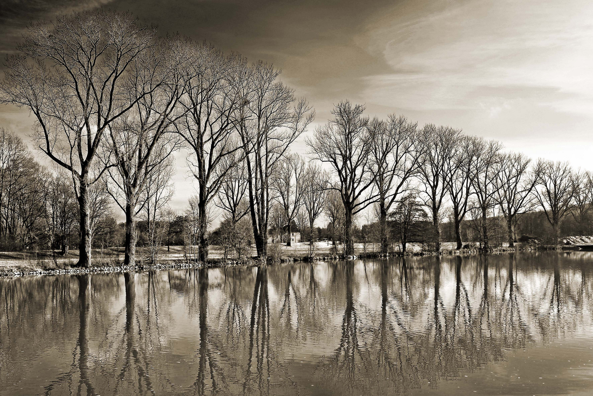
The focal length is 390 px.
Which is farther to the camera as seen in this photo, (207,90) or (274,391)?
(207,90)

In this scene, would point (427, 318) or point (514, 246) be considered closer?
point (427, 318)

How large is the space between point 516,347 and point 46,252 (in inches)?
1331

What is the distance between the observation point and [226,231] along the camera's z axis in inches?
1188

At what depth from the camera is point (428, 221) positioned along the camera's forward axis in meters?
40.3

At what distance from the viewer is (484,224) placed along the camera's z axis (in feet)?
147

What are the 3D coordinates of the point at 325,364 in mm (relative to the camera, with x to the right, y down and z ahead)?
(445, 2579, 5980)

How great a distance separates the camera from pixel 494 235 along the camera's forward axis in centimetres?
4562

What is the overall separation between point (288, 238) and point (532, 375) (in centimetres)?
4256

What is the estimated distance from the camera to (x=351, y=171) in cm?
3572

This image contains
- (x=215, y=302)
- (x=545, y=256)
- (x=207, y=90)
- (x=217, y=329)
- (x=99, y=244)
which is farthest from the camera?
(x=99, y=244)

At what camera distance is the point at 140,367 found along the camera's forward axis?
233 inches

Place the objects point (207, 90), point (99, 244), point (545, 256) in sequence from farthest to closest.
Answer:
point (99, 244)
point (545, 256)
point (207, 90)

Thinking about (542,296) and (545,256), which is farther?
(545,256)

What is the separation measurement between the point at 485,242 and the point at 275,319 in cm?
4269

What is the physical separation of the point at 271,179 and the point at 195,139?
7.12m

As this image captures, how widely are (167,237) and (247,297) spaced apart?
3947cm

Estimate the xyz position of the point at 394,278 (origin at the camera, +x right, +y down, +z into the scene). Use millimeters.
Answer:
(4655, 3803, 18344)

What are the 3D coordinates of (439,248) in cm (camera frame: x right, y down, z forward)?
(1527, 542, 4122)

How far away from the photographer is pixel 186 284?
16531 mm

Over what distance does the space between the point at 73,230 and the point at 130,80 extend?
61.8 ft

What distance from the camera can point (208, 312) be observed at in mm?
9992

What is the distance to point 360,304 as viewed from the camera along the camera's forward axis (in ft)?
35.6
